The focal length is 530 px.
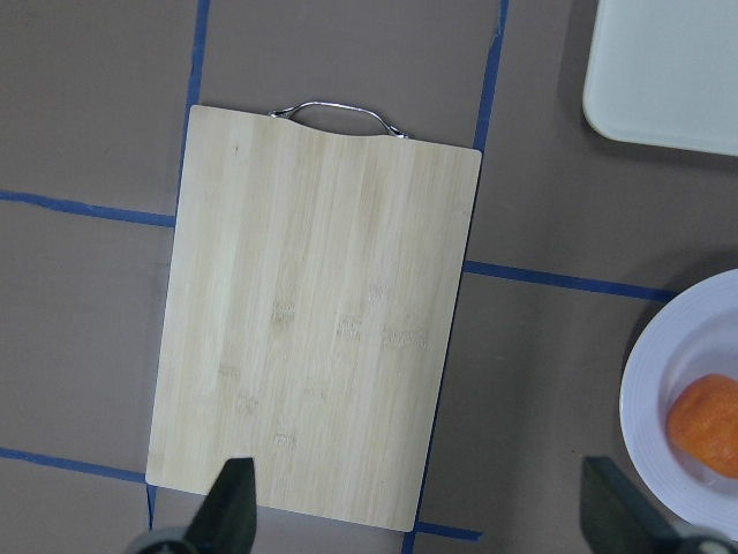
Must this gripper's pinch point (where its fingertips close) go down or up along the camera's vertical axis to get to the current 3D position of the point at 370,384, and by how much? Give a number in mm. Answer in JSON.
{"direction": "down", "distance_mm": 34}

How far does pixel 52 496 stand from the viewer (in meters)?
0.50

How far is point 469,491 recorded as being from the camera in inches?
18.72

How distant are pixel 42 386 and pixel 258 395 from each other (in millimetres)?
203

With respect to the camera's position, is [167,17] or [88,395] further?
[88,395]

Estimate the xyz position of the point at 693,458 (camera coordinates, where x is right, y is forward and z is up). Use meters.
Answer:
(0.270, 0.447, -0.151)

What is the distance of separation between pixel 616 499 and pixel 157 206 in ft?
1.41

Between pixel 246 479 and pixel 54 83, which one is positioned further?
pixel 54 83

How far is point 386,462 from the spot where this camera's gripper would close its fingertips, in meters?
0.33

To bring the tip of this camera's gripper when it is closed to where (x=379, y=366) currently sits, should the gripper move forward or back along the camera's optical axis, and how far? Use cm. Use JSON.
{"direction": "forward", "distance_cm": 29.9}

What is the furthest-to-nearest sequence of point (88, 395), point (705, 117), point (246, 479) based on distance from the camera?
point (88, 395) → point (705, 117) → point (246, 479)

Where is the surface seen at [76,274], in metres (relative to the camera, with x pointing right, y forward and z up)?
(-0.261, 0.472, 0.004)

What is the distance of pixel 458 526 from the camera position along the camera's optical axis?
1.574 ft

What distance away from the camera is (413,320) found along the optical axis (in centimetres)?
45.4

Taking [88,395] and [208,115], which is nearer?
[208,115]

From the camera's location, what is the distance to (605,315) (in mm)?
453

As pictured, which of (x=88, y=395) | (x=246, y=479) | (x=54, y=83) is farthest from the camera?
(x=88, y=395)

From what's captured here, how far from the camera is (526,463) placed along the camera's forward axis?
470 millimetres

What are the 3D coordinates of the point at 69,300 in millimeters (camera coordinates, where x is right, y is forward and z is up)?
(-269, 475, -19)

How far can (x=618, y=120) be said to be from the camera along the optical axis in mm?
428

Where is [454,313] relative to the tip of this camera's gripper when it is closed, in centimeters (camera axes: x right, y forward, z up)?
(5.8, 29.8, 2.8)

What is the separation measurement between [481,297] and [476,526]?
208 mm

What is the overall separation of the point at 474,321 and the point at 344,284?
0.380ft

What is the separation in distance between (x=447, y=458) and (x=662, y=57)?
37.5 cm

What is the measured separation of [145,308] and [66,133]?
165 millimetres

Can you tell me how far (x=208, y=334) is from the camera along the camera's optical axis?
1.521ft

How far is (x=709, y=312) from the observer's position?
1.373 ft
